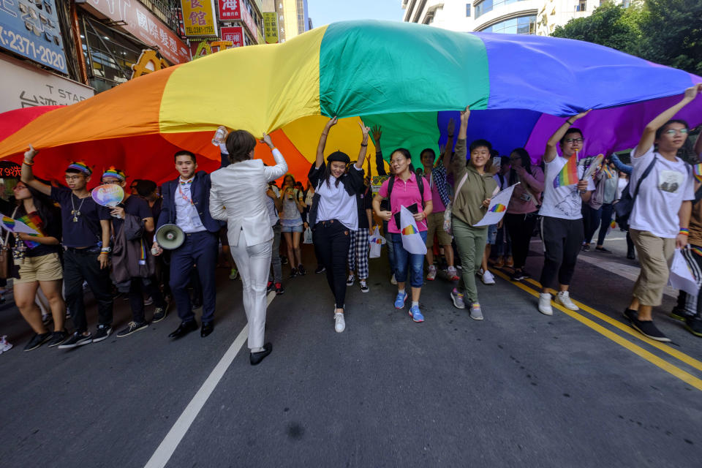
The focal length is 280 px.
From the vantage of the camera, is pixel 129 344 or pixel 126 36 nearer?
pixel 129 344

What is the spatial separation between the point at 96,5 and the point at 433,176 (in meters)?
10.1

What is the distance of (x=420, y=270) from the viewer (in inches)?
129

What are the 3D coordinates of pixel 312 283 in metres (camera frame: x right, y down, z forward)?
(-0.66, 0.85, 4.82)

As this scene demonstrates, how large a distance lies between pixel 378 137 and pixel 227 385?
3.17 metres

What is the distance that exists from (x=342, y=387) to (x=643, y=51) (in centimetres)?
1710

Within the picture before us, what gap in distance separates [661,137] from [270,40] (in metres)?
27.3

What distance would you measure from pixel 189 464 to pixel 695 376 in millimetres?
3787

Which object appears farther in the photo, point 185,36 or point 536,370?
point 185,36

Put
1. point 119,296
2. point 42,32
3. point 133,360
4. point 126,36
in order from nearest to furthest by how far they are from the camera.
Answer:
point 133,360 < point 119,296 < point 42,32 < point 126,36

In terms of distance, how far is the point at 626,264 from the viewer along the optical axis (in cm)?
502

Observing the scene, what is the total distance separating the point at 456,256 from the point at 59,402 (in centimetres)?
589

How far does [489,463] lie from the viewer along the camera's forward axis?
5.26 feet

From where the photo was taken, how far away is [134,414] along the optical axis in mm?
2098

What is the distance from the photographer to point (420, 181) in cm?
329

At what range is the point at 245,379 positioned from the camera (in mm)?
2410

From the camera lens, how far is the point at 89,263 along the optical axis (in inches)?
122

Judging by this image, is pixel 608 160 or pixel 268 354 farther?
pixel 608 160

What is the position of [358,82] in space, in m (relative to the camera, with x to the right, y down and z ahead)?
(0.08, -1.54, 2.83)

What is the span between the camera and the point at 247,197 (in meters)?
2.53

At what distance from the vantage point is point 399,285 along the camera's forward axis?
3670 millimetres

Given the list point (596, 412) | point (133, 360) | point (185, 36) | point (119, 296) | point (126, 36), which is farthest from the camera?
point (185, 36)

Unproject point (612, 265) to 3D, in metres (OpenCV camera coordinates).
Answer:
(4.68, 0.56, 5.00)
